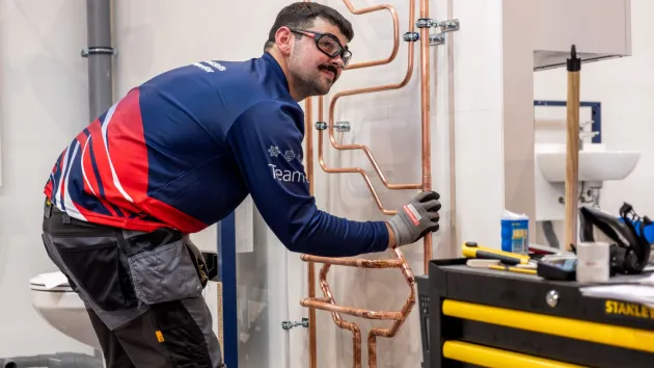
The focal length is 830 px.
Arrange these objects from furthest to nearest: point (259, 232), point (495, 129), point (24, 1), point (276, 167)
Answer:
point (24, 1) > point (259, 232) > point (495, 129) > point (276, 167)

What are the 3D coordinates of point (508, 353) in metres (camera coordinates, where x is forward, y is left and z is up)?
(1.50, -0.33, -0.31)

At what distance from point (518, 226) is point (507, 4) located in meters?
0.84

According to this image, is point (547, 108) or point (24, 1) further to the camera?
point (24, 1)

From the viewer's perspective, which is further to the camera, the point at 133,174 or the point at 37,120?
the point at 37,120

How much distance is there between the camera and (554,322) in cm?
140

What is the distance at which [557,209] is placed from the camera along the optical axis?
2.83m

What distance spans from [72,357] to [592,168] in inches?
109

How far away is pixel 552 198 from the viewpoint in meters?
2.85

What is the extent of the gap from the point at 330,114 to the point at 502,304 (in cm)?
165

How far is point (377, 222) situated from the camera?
2.15 meters

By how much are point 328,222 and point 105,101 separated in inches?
109

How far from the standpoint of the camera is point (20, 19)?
4457 millimetres

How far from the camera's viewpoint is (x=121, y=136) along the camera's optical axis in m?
2.13

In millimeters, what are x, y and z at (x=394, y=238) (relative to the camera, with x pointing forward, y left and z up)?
(2168, -179, -143)

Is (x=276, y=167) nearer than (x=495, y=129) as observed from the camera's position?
Yes

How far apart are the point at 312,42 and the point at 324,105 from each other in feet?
2.87

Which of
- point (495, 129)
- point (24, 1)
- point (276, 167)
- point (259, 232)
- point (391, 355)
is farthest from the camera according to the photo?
point (24, 1)

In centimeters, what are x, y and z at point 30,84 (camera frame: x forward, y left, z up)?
(449, 161, 54)

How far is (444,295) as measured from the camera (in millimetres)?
1618

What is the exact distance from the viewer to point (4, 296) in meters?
4.38

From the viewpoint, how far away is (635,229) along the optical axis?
156cm

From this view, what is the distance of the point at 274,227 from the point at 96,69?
279 cm
